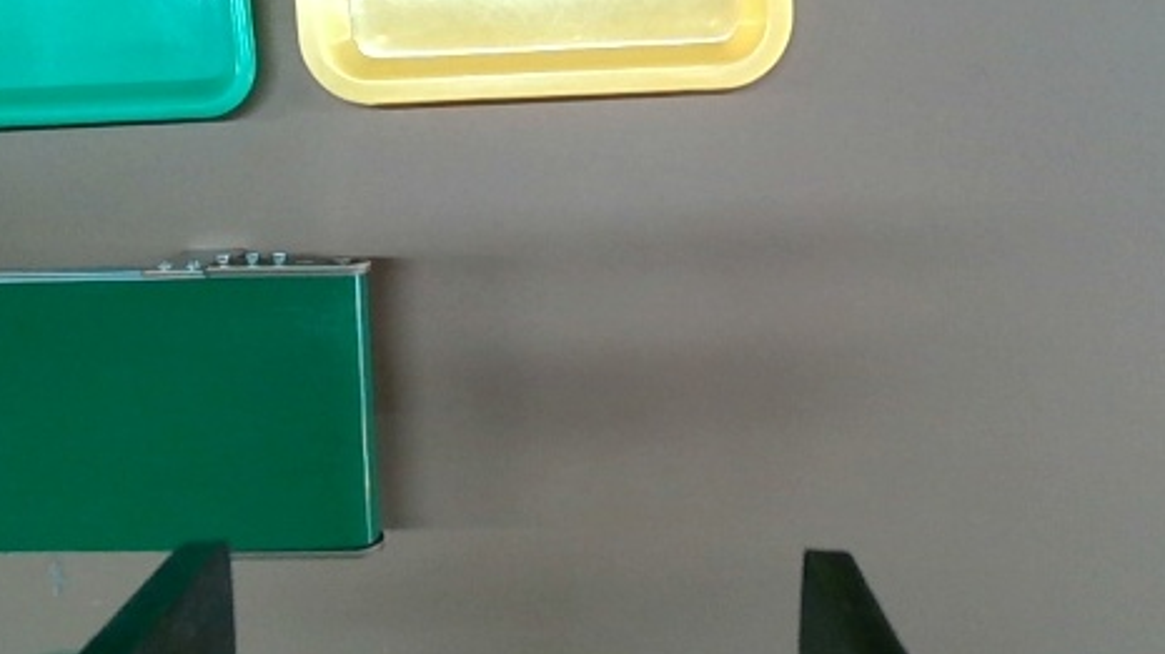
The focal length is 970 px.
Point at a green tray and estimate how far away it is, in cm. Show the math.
Position in the image: (113, 409)
Opposite edges: (79, 274), (81, 549)
Span in pixels = sqrt((81 - 79)^2 + (549 - 274)^2) = 275 px
Actual span ≈ 14.9 cm
Distance = focal length * actual span / span in pixels = 970 * 14.9 / 275 = 52.6 cm
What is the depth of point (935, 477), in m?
0.581
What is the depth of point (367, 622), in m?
0.593
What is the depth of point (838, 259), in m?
0.561
